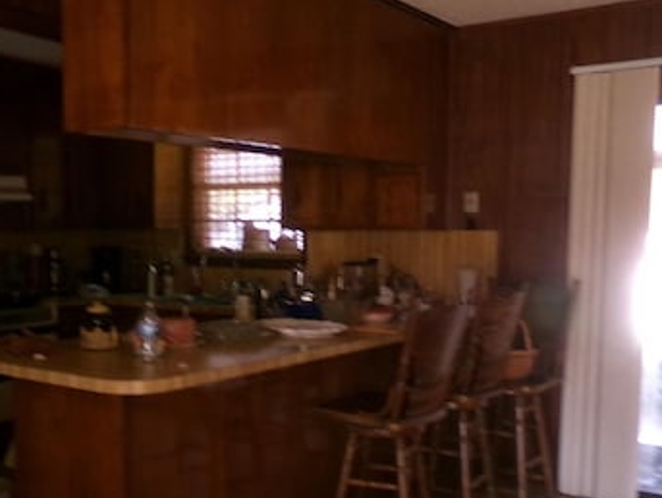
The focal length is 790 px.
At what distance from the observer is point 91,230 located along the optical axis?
19.5 ft

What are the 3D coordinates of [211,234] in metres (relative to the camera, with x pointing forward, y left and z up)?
(5.81, 0.89, 0.10)

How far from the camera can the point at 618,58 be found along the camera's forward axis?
4205 millimetres

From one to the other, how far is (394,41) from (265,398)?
2.02 m

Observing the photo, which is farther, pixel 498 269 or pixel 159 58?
pixel 498 269

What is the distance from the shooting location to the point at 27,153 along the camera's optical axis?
207 inches

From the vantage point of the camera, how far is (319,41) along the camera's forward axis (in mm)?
3603

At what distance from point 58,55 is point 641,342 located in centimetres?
369

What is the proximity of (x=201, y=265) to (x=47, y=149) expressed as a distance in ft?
4.39

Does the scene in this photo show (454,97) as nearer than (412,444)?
No

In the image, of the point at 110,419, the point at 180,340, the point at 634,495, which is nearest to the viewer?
the point at 110,419

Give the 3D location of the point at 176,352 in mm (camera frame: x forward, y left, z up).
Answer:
(2967, 591, -395)

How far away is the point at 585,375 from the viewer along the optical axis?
421 cm

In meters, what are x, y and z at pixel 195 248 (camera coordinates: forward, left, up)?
(5.84, 1.01, 0.00)

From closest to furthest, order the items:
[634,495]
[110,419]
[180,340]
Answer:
1. [110,419]
2. [180,340]
3. [634,495]

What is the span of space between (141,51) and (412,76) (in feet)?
6.56

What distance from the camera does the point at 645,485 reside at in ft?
14.3

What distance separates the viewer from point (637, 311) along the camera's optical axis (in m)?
4.10

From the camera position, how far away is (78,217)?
5.55 metres

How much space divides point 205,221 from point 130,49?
10.5ft

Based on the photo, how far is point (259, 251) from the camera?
554 centimetres

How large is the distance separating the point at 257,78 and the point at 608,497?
9.11ft

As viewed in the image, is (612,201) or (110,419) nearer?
(110,419)
